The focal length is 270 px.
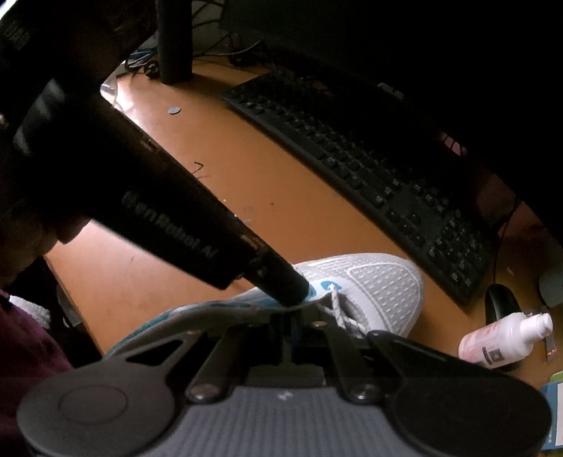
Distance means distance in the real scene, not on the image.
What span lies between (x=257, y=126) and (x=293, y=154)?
7.3 cm

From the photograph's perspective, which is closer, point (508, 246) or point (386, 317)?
point (386, 317)

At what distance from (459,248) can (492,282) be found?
8.3 centimetres

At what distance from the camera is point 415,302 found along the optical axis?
7.40 inches

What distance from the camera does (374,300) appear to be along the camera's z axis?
176 millimetres

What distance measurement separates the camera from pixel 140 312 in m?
0.208

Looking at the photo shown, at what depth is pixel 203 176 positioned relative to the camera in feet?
0.983

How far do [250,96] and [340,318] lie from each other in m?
0.333

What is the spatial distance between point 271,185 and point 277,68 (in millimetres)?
303

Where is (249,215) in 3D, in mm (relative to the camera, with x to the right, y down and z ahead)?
(-32, -13, 276)

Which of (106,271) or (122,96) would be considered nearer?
(106,271)

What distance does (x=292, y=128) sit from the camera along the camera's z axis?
0.335 meters

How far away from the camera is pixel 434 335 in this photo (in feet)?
0.740

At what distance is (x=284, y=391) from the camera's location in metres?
0.051

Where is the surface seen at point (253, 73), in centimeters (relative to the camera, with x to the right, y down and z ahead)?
(-5.3, -29.3, 45.7)

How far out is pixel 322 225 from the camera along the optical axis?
28.1cm

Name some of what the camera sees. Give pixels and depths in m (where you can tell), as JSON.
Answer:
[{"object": "bottle", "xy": [506, 341], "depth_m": 0.158}, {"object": "keyboard", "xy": [359, 163], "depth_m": 0.312}, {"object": "shoe", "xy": [378, 288], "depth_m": 0.184}, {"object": "lace", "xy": [337, 306]}]

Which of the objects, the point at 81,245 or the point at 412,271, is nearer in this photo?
the point at 412,271
